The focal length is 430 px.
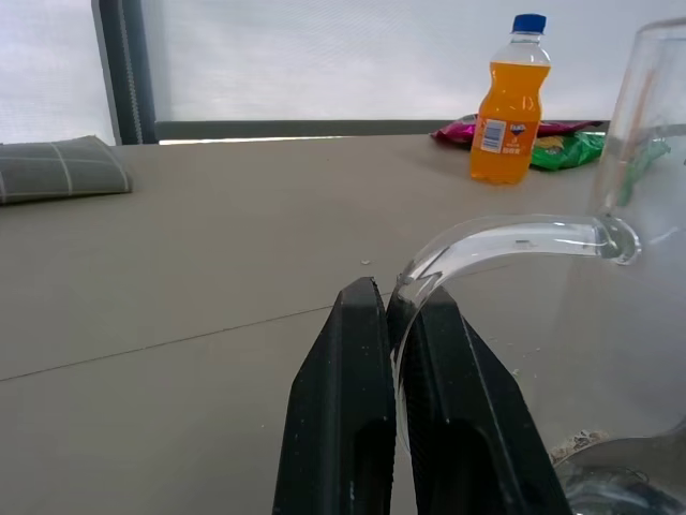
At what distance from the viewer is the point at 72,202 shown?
0.328 meters

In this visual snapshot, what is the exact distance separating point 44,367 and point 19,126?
572mm

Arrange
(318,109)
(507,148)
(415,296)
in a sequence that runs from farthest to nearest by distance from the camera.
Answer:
(318,109), (507,148), (415,296)

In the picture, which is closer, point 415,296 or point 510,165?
point 415,296

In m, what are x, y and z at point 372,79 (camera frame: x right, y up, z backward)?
(0.053, 0.325, -0.763)

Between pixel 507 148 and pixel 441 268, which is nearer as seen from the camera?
pixel 441 268

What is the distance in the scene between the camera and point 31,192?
0.302m

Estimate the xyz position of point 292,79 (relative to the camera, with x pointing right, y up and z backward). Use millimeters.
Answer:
(-84, 297, -697)

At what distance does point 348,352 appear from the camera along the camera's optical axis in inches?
2.59

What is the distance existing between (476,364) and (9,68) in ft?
2.357

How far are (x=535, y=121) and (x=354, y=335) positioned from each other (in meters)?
0.445

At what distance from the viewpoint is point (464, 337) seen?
71 mm

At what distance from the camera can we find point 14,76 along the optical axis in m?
0.554

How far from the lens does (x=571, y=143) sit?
550mm

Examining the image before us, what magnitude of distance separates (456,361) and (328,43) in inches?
28.96

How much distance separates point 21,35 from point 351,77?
477 mm

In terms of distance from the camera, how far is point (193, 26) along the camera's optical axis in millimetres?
611

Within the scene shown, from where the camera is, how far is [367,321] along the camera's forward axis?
2.81 inches

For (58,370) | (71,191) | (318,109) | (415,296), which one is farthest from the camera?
(318,109)

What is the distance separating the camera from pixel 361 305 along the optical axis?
2.96 inches

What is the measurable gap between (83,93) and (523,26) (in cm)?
58.0

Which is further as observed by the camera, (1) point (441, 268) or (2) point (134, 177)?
(2) point (134, 177)

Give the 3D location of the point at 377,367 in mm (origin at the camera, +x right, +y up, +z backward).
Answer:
(5, -16, -63)
